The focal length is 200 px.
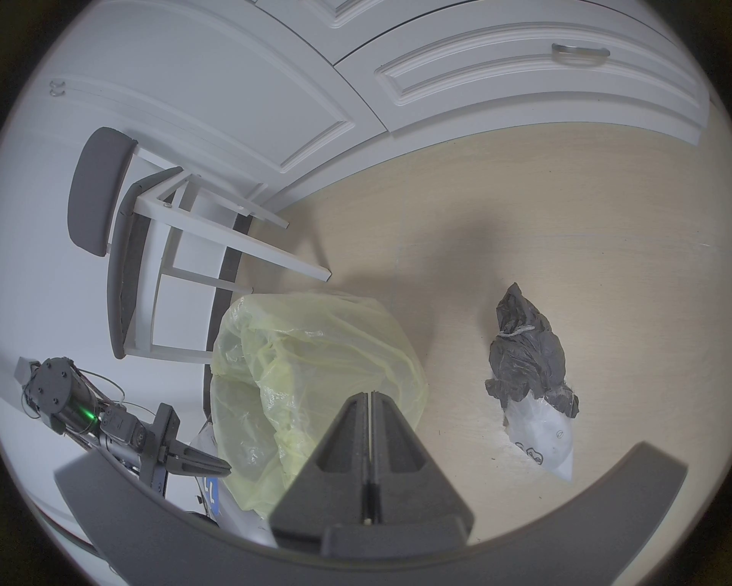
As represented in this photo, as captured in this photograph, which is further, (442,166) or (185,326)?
(185,326)

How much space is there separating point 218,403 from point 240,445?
60mm

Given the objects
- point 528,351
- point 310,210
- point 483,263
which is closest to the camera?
point 528,351

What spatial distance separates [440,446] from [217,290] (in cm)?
116.7

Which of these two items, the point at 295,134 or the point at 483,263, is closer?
the point at 483,263

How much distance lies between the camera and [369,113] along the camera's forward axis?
12.39 inches

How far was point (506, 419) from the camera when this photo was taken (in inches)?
8.29

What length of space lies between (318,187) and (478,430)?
74.8cm

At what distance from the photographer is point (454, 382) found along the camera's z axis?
0.27 m

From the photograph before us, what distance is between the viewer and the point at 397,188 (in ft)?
1.37

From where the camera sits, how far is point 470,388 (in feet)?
0.83

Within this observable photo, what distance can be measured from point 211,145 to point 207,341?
0.93 m

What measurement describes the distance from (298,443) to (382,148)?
0.55 meters

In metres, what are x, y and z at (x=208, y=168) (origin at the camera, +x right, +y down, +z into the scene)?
(-0.534, -0.421, 0.484)

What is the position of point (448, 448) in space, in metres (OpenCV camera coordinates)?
(0.128, 0.241, 0.245)

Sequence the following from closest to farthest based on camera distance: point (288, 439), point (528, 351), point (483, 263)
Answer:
point (288, 439) < point (528, 351) < point (483, 263)

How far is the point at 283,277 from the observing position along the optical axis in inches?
25.15

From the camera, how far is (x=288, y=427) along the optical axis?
10.1 centimetres

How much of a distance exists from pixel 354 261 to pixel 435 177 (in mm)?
253

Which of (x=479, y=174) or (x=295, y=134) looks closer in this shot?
(x=479, y=174)

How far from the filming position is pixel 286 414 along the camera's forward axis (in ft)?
0.34

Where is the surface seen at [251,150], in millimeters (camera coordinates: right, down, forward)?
(-319, -399, 428)

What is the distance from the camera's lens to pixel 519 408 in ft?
0.53
